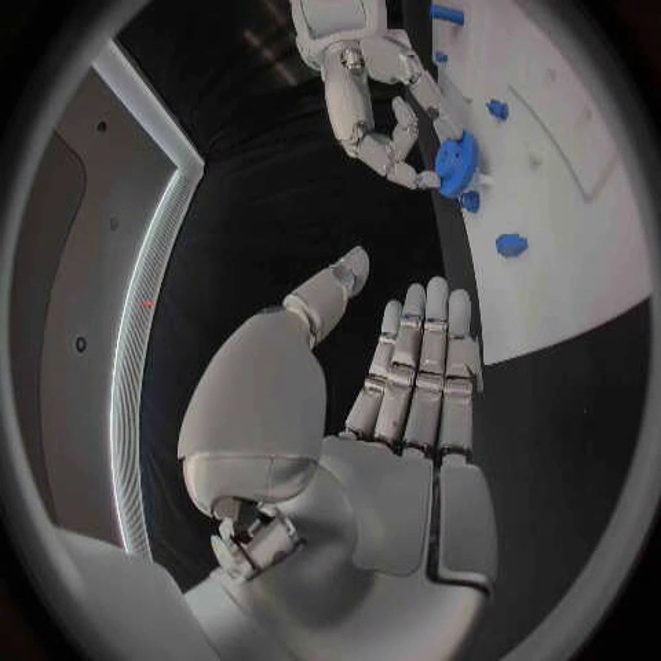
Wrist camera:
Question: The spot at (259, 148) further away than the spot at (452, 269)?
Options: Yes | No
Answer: Yes

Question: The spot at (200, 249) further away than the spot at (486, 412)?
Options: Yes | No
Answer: Yes

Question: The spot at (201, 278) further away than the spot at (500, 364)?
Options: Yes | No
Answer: Yes

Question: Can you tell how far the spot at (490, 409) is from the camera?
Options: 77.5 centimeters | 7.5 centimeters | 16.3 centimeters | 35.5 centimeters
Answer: 16.3 centimeters

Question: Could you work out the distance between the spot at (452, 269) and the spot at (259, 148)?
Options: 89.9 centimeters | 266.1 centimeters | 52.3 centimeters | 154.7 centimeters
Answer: 154.7 centimeters

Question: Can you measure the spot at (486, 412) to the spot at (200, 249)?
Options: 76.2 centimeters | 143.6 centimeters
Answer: 143.6 centimeters

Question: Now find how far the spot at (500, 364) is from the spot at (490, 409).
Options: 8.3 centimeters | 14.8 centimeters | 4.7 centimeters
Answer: 4.7 centimeters

